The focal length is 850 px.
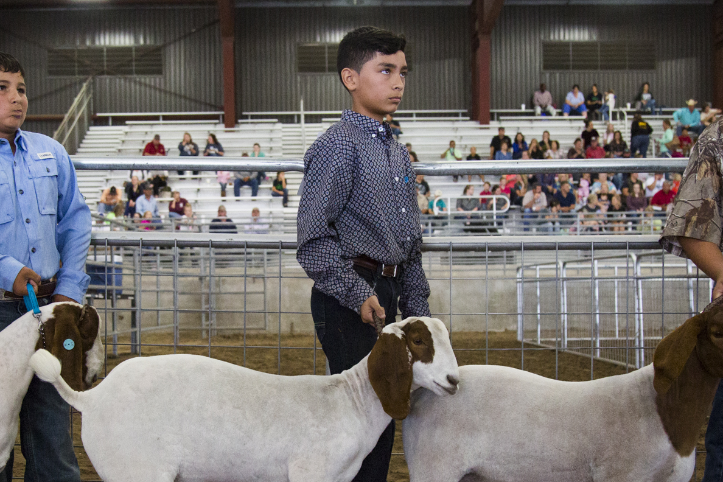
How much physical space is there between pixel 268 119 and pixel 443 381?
24.4m

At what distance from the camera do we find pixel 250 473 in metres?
2.78

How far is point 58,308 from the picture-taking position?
296 centimetres

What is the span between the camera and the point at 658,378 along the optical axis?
2.80m

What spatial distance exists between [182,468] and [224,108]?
78.1 ft

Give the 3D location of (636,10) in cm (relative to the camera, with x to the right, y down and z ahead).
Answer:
(864, -724, 2802)

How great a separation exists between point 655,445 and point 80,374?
6.53 feet

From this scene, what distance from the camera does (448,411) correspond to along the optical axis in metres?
3.04

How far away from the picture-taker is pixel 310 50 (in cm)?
2714

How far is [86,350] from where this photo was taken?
3008 millimetres

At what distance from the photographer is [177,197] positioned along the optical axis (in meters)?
19.1

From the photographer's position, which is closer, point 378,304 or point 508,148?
point 378,304

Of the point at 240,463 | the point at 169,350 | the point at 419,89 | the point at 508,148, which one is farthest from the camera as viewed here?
the point at 419,89

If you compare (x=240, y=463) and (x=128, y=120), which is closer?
(x=240, y=463)

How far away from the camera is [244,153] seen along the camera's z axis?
2430cm

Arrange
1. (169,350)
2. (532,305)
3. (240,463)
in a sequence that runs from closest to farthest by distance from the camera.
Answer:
(240,463) → (169,350) → (532,305)

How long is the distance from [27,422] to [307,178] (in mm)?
1453

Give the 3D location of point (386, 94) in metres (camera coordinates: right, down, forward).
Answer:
(0.09, -0.54, 3.20)

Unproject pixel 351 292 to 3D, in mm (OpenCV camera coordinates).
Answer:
(-37, 180, 2953)

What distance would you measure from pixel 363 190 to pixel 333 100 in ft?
80.5

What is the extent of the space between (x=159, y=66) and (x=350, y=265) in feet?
83.5

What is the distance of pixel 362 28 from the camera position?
129 inches

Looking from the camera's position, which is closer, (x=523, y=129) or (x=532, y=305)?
(x=532, y=305)
